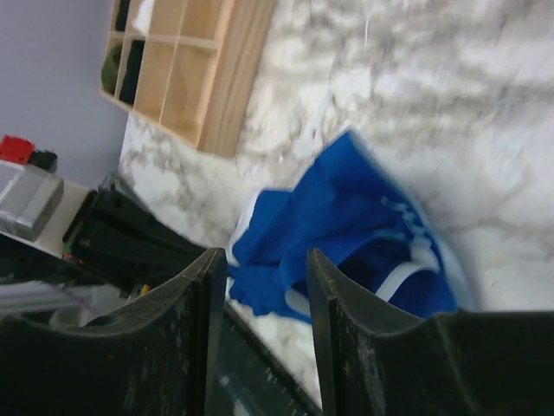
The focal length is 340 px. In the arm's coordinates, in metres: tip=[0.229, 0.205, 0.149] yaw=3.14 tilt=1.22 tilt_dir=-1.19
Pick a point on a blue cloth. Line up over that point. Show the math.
Blue cloth: pixel (344, 210)
Going straight down, the gripper lands at: (392, 260)
Gap right in the image ≈ -0.020 m
Gap up in the image ≈ 0.034 m
Image right, in the arm's axes = (cos(yaw), sin(yaw)) = (cos(3.14), sin(3.14)) = (-1.000, 0.002)
Image up, in the arm's axes = (-sin(yaw), cos(yaw)) = (-0.002, -1.000)
Move = gap right × image right + gap up × image up = -0.020 × (-1.000, 0.002) + 0.034 × (-0.002, -1.000) = (0.020, -0.034) m
New position = tip + move = (0.229, 0.205) + (0.020, -0.034) = (0.249, 0.171) m
Length of the move = √(0.020² + (-0.034)²) = 0.039 m
Lined up already (within 0.02 m)? 0.039 ≥ 0.02, so no
